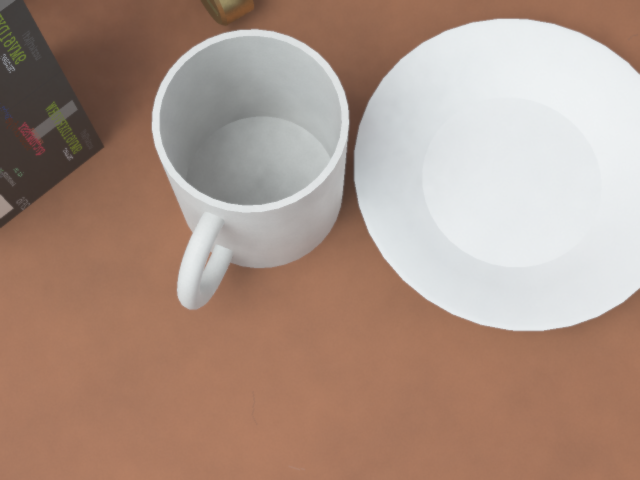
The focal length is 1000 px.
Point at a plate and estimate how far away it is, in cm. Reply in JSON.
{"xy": [507, 174], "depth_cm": 51.3}
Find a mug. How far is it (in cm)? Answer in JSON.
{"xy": [250, 151], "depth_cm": 51.6}
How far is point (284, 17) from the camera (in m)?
0.541
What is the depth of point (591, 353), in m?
0.492
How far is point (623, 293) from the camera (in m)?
0.477
